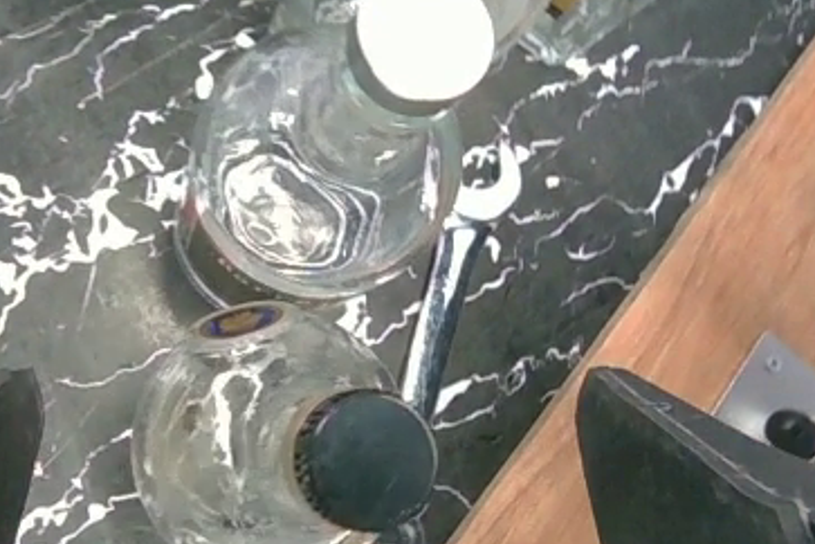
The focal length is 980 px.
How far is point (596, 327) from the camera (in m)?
0.483
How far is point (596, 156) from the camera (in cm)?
49.9
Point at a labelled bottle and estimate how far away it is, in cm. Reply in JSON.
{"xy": [328, 153], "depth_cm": 28.6}
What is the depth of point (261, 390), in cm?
27.7
